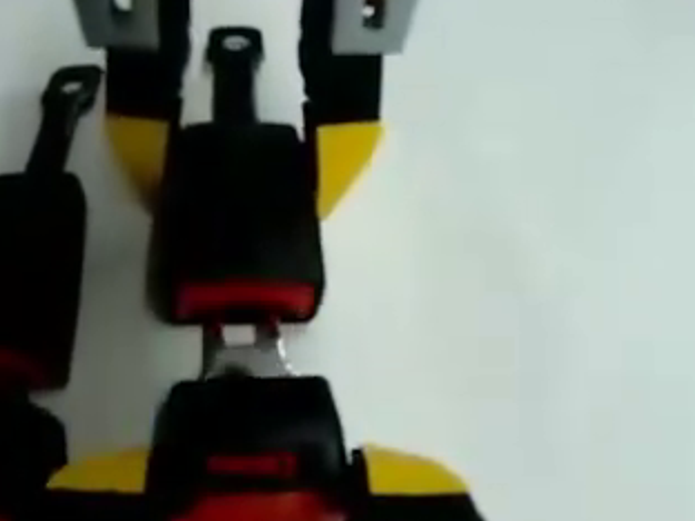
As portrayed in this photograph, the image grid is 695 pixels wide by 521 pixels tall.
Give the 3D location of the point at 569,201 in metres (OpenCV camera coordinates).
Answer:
(0.113, -0.028, 0.218)

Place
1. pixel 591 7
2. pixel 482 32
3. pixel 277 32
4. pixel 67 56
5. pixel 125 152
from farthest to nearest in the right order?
pixel 591 7
pixel 482 32
pixel 277 32
pixel 67 56
pixel 125 152

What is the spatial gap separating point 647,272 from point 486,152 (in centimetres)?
10.7

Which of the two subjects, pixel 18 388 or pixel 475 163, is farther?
pixel 475 163

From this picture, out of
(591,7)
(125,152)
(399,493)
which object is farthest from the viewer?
(591,7)

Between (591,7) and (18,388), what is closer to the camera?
(18,388)

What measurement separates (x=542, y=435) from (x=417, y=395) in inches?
2.14

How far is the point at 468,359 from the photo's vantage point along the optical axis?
16.7cm

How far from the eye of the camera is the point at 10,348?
4.07 inches

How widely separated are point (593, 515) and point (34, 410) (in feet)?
0.66

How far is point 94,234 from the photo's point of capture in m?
0.16

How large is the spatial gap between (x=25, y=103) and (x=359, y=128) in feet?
0.54

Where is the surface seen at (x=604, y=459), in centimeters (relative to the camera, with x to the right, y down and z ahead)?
(10.9, 7.9, 16.0)

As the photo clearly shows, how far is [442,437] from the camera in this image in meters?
0.15

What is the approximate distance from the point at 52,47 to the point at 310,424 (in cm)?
23.1

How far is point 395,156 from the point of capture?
20.5cm

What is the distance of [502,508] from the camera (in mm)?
144

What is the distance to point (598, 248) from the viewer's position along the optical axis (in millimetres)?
208

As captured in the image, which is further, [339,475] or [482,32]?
[482,32]

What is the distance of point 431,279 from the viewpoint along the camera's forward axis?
0.18 metres

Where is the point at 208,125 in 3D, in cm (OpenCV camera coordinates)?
(-5.0, -5.0, 16.4)

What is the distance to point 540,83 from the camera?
26.3 cm

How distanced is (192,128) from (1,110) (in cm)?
11.1
